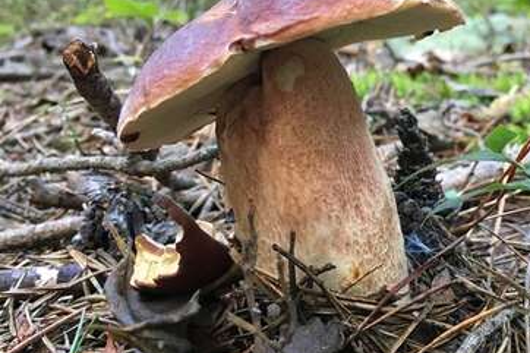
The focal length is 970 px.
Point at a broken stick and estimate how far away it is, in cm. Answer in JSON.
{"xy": [91, 81], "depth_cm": 36.4}
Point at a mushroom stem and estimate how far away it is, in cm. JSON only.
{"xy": [311, 169], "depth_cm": 32.1}
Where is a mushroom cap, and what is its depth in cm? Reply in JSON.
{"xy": [273, 24], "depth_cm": 28.4}
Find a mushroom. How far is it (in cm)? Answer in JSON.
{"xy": [292, 106], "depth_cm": 32.2}
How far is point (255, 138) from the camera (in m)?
0.33
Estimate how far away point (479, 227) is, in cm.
38.2
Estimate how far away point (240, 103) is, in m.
0.33
